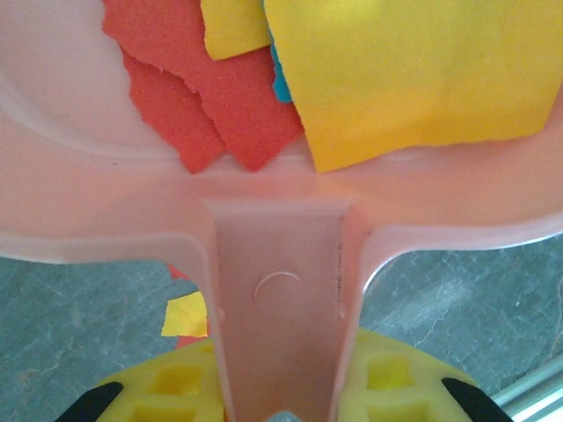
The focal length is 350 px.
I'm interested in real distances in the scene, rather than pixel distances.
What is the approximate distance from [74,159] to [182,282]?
11.82 inches

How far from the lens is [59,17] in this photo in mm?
70

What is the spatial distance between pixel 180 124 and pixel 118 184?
0.02 metres

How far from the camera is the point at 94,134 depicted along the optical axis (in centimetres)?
7.8

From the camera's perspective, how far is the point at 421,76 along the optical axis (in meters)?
0.07

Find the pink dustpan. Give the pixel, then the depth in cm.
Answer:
[79, 176], 7.2 cm

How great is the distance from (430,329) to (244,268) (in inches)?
15.13

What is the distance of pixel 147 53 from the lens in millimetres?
73

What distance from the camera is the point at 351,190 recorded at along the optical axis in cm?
6.9

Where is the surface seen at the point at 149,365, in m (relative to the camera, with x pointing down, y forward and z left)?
(0.031, 0.069, 0.026)

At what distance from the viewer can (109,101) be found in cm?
7.7

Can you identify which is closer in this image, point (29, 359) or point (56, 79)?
point (56, 79)

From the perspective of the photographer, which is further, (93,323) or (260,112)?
(93,323)

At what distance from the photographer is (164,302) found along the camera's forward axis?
0.36m

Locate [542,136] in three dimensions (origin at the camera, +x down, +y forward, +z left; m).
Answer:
(-0.015, 0.070, -0.054)

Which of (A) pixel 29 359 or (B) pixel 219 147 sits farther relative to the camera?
(A) pixel 29 359

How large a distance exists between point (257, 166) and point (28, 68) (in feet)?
0.17

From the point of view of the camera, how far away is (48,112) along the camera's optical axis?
0.250 ft
